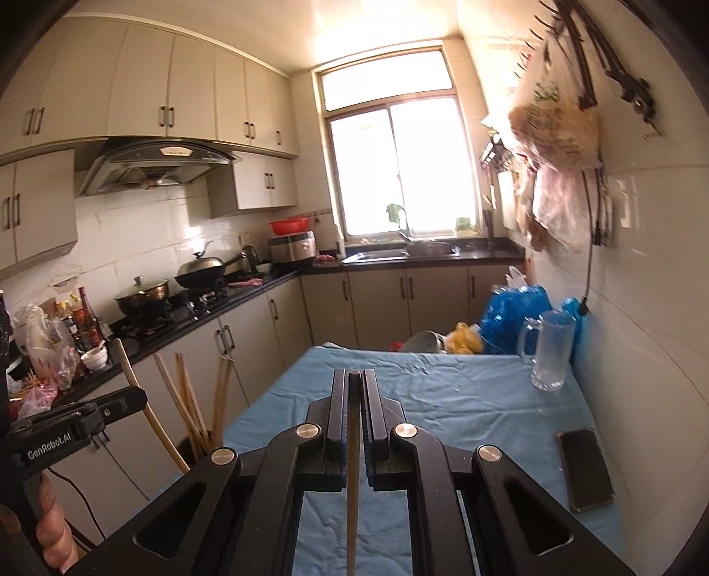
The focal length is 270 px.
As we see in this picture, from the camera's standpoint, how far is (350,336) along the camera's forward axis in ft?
6.147

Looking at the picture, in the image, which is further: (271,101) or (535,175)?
(271,101)

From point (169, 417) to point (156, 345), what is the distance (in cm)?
30.9

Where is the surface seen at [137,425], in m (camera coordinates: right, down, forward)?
(-0.813, 0.456, 0.731)

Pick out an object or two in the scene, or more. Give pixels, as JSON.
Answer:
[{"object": "glass mug", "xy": [550, 350]}, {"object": "dark phone", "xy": [585, 468]}]

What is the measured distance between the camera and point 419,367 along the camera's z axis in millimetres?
625

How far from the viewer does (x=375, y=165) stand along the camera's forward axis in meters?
2.023

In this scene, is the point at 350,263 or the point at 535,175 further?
the point at 350,263

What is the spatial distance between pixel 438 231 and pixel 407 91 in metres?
1.233

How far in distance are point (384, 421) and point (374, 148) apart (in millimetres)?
2319

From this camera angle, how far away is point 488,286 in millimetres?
1401

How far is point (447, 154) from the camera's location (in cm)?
176.3

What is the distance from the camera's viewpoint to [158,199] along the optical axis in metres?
1.288

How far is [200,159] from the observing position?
110.1 centimetres

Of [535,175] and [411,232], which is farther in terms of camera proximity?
[411,232]

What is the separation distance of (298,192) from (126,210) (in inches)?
57.83

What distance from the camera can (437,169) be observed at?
1840 mm

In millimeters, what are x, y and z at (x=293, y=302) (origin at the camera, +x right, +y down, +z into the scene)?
(-374, -25, 1777)
